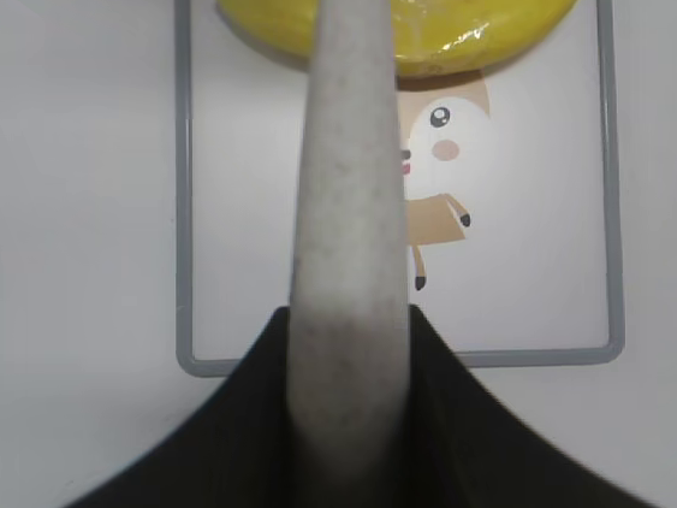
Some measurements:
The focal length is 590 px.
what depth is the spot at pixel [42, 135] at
It's roughly 12.1 inches from the lens.
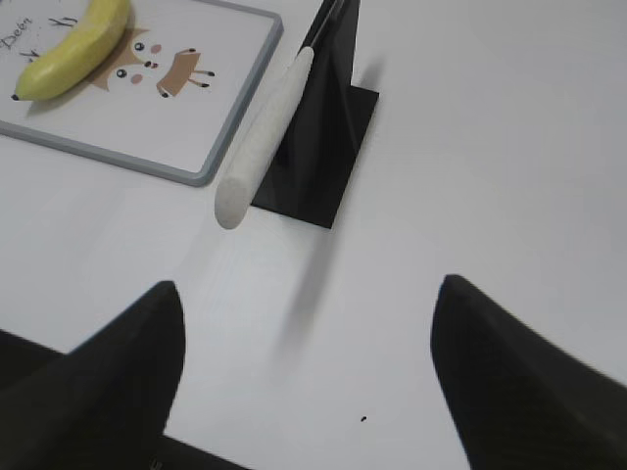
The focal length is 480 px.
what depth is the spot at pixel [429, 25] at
It's roughly 20.4 inches from the lens.
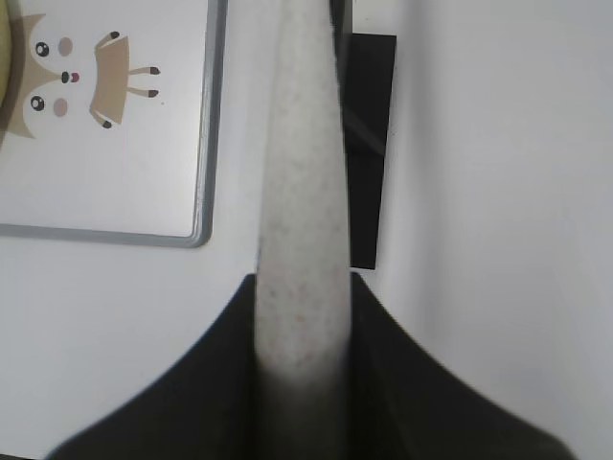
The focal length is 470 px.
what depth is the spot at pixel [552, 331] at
It's roughly 12.2 inches from the lens.
